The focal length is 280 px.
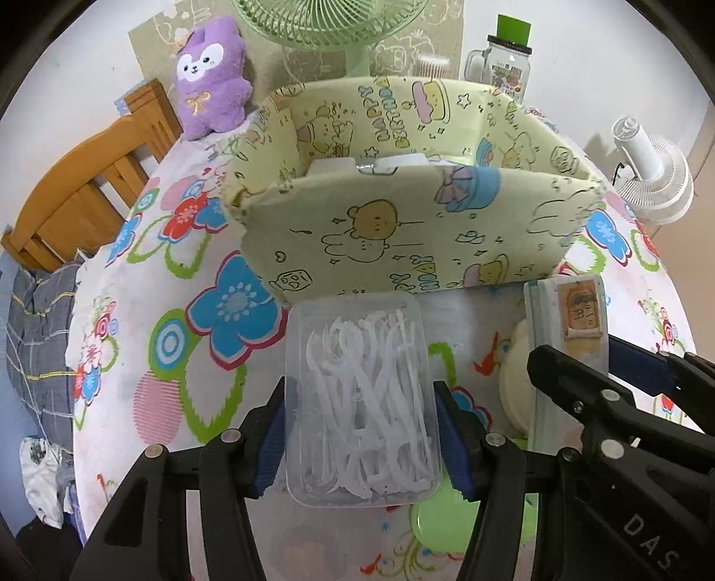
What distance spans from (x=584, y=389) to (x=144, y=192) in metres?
0.494

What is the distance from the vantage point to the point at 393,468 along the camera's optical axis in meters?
0.085

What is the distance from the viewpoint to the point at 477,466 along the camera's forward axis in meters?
0.062

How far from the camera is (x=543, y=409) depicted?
0.336ft

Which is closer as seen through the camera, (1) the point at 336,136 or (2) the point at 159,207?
(1) the point at 336,136

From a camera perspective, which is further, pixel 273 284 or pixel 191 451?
pixel 273 284

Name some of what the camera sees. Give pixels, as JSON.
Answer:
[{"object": "bench", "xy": [80, 195]}]

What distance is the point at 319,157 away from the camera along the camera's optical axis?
0.217 metres

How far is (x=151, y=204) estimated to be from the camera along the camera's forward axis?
0.864 feet

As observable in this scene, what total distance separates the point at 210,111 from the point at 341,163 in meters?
0.299

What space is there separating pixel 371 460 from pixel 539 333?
8.6cm

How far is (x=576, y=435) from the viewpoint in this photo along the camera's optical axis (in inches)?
3.39

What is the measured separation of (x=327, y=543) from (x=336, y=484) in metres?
0.079

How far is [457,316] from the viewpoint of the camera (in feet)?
0.566

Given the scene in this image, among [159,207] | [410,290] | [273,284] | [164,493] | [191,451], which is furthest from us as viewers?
[159,207]

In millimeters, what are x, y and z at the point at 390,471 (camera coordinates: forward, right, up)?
(84, 10, -56)

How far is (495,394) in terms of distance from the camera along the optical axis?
0.488ft

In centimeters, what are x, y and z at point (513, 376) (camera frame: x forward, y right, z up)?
(14.4, 9.1, -3.8)
